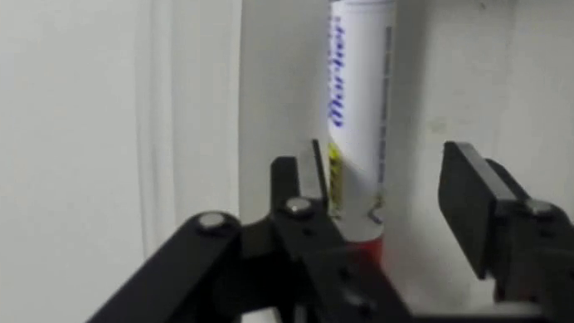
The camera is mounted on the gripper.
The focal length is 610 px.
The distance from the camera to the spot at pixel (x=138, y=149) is 218 millimetres.
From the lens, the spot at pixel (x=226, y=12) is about 195 millimetres away.
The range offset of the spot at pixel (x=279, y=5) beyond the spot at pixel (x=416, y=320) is 98 millimetres.
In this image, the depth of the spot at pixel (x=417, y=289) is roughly 227 millimetres.
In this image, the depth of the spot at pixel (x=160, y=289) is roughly 103 millimetres.
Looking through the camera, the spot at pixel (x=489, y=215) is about 144 millimetres away.
